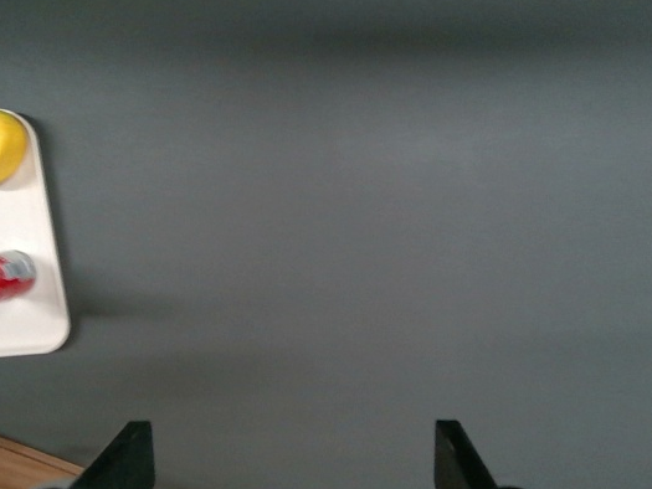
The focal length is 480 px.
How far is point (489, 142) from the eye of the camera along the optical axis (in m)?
0.528

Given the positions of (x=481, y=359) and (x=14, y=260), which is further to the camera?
(x=481, y=359)

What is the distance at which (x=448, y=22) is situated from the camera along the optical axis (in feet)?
1.672

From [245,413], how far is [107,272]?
0.225 m

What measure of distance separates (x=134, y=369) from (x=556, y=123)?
0.546 metres

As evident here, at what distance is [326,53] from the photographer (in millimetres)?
507

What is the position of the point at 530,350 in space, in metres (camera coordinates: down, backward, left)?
(0.126, -0.563, -0.242)

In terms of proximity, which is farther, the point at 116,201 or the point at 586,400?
the point at 586,400

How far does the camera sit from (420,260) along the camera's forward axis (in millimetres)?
541

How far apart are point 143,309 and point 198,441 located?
0.559ft

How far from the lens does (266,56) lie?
50.3 centimetres

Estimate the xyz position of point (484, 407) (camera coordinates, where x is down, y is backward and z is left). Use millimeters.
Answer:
(197, -569, -191)

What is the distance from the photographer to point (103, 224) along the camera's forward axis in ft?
1.690

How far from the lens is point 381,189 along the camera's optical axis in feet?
1.732

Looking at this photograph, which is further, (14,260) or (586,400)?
(586,400)

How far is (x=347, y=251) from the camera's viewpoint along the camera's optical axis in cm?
53.5

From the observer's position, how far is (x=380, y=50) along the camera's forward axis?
50.9 cm

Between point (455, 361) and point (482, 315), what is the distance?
63 mm

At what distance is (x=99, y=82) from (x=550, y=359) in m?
0.592

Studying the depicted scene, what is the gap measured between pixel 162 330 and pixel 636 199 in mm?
558

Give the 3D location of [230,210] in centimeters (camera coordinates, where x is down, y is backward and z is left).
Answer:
(-3.7, -52.1, 10.4)
